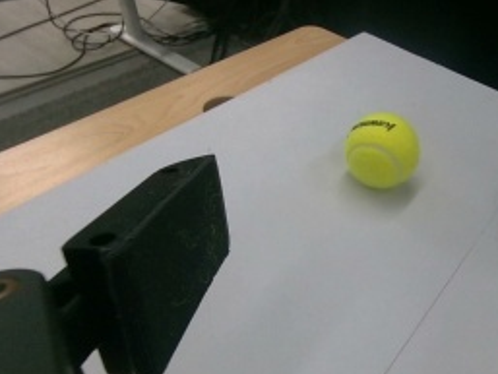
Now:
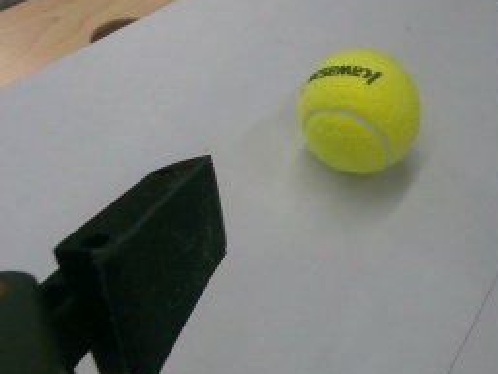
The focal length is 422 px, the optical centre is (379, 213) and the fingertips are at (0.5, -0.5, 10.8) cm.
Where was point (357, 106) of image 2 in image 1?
[381, 142]
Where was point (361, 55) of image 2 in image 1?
[384, 114]
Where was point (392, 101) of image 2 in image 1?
[402, 140]
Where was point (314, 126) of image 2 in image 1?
[355, 155]
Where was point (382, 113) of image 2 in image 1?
[396, 147]
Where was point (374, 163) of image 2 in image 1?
[390, 180]
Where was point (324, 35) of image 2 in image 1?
[358, 106]
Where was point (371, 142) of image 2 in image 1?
[389, 165]
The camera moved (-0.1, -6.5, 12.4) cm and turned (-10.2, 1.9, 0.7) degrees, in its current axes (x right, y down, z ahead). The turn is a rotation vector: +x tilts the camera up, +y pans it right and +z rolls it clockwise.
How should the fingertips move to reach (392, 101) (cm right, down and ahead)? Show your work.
Match in image 1: (402, 140)
Lens distortion: small
Corrected for the turn = (402, 140) rotated by (10.2, -1.9, -0.7) degrees = (387, 59)
Parallax in y = 59 - 101 = -42 px
Pixels from centre = 59 - 213 = -154 px
Depth = (focal length × move down - pixels from centre × move ahead) / parallax = (422 × (-6.5) - (-154) × 12.4) / (-42) = (-2743 - (-1909.6)) / (-42) = -833.4 / (-42) = 19.8 cm
Right of the camera = (x - centre x) × depth / focal length = (392 - 379) × 19.8 / 422 = 0.6 cm
Down from the camera = (y - centre y) × depth / focal length = (101 - 213) × 19.8 / 422 = -5.3 cm
Offset = (right, down, depth) - fingertips = (0.6, -5.3, 19.8) - (0.5, -0.5, 10.8) = (0.1, -4.8, 9.0) cm
Is that point where the fingertips would close? no
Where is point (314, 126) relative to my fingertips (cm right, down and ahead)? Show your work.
Match in image 1: (355, 155)
Lens distortion: small
Corrected for the turn = (355, 155) rotated by (10.2, -1.9, -0.7) degrees = (338, 76)
Parallax in y = 76 - 126 = -50 px
Pixels from centre = 76 - 213 = -137 px
Depth = (focal length × move down - pixels from centre × move ahead) / parallax = (422 × (-6.5) - (-137) × 12.4) / (-50) = (-2743 - (-1698.8)) / (-50) = -1044.2 / (-50) = 20.9 cm
Right of the camera = (x - centre x) × depth / focal length = (314 - 379) × 20.9 / 422 = -3.2 cm
Down from the camera = (y - centre y) × depth / focal length = (126 - 213) × 20.9 / 422 = -4.3 cm
Offset = (right, down, depth) - fingertips = (-3.2, -4.3, 20.9) - (0.5, -0.5, 10.8) = (-3.7, -3.8, 10.1) cm
Is that point where the fingertips would close? no
